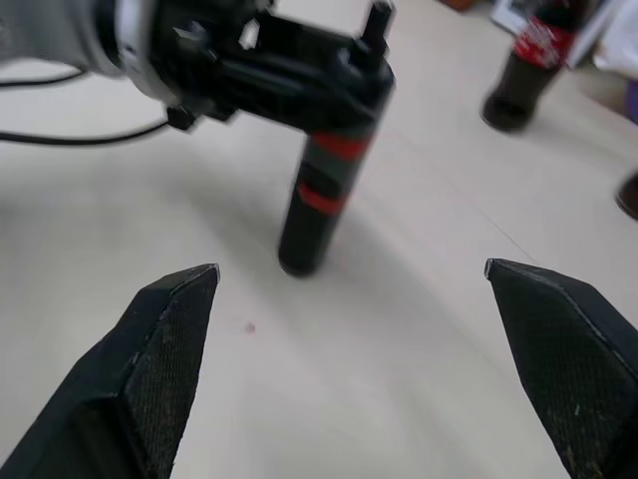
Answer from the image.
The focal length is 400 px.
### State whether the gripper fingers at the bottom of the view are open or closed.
They are open, with a wide gap between them.

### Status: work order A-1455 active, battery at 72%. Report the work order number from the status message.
A-1455

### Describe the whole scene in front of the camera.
Two dark gripper fingers reach in from the bottom corners over a pale, mostly clear surface. A grey and black mechanical arm comes in from the upper left, with a black cylinder banded in red at its end. A dark bottle with a red label and some other partly visible items sit toward the upper right.

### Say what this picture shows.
It shows a gripper's view of a pale surface with a mechanical arm, a black cylinder with red bands and a red-labelled bottle.

### Identify whichever of the point seen at (319,191) and pixel (569,458) lies farther from the camera.
the point seen at (319,191)

